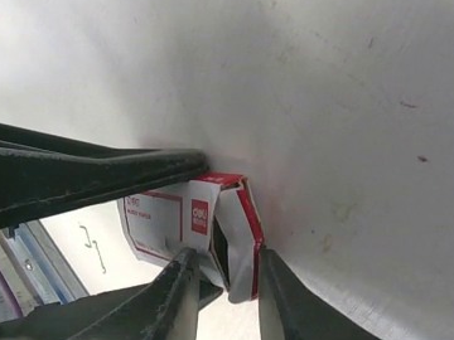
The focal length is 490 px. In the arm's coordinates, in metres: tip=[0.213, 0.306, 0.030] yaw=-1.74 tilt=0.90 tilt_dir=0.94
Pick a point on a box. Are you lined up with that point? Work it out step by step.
Box: pixel (165, 223)
Going straight down, the gripper lands at: (237, 251)
Gap right in the picture ≈ -0.028 m
Gap up in the picture ≈ 0.000 m
Picture right, in the arm's axes = (cos(yaw), sin(yaw)) = (cos(-1.74), sin(-1.74)) = (-0.168, -0.986)
Picture up, in the arm's axes = (-sin(yaw), cos(yaw)) = (0.986, -0.168)
Move = gap right × picture right + gap up × picture up = -0.028 × (-0.168, -0.986) + 0.000 × (0.986, -0.168) = (0.005, 0.028) m
Goal = tip + move = (0.213, 0.306) + (0.005, 0.028) = (0.218, 0.334) m
Distance to move = √(0.005² + 0.028²) = 0.028 m
Lined up (within 0.02 m)? 0.028 ≥ 0.02, so no
